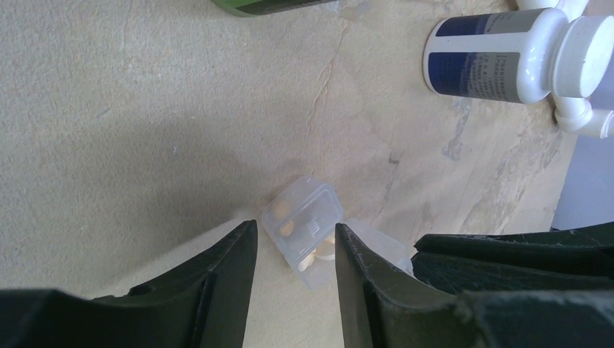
Operator: In which lateral direction, left or right, does the container at (517,56) sit relative to the gripper?
Robot: right
Operator: How far forward until the jaws are level with the container at (517,56)? Give it in centimetres.
Robot: 7.5
